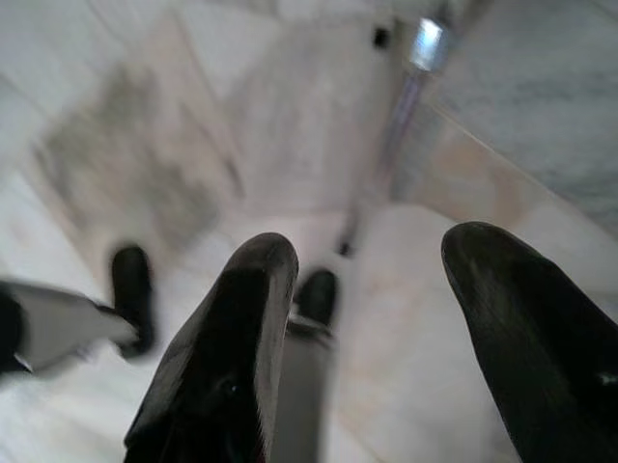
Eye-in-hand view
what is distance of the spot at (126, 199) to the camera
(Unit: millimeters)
The camera is separated from the spot at (126, 199) by 653 millimeters.

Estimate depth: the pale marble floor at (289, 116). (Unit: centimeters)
The distance from the camera to the pale marble floor at (289, 116) is 64.2 centimeters.

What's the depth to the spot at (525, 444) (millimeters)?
The distance between the lens and the spot at (525, 444) is 68 millimeters.

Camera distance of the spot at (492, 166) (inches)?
The camera is separated from the spot at (492, 166) by 25.0 inches.

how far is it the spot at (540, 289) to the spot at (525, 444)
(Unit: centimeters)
The actual distance between the spot at (540, 289) and the spot at (525, 444) is close to 2.7 centimeters.

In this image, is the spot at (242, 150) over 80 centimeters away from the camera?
Nope

